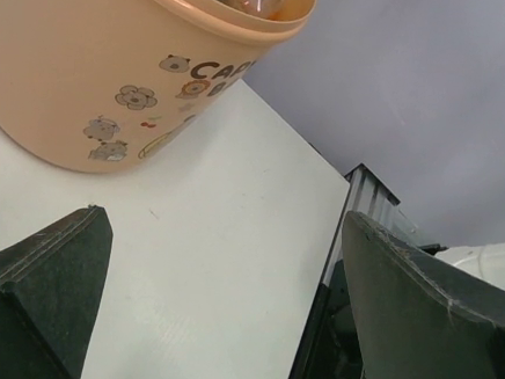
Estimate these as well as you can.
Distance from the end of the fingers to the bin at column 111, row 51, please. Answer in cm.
24.1 centimeters

